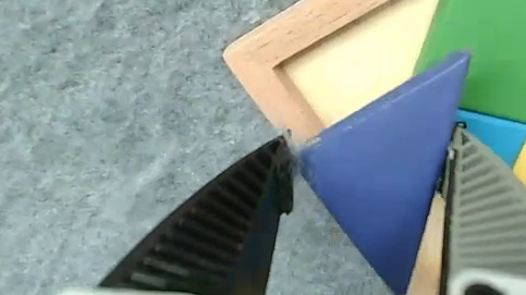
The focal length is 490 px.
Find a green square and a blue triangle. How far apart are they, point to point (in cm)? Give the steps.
Green square: at (518, 32), depth ≈ 12.5 cm
Blue triangle: at (372, 168), depth ≈ 11.8 cm
Difference across the image ≈ 5.0 cm
Depth difference = 12.5 - 11.8 = 0.7 cm
Distance = √(difference across the image² + depth difference²) = √(5.0² + 0.7²) = 5.0 cm
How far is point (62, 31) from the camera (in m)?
0.14
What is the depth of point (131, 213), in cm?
16.4
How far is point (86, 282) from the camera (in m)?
0.18
